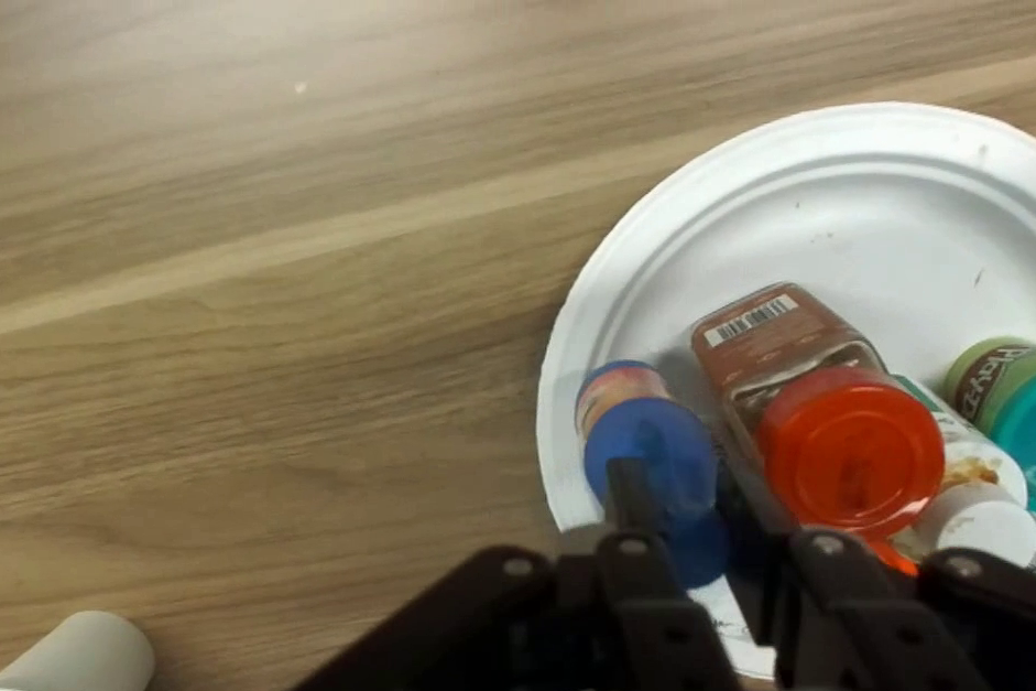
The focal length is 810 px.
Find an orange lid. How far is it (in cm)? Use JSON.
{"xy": [846, 436], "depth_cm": 19.5}
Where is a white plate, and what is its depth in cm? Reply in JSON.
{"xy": [900, 205], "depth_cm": 27.6}
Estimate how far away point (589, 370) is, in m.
0.285
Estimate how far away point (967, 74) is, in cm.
26.5
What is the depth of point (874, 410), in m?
0.193
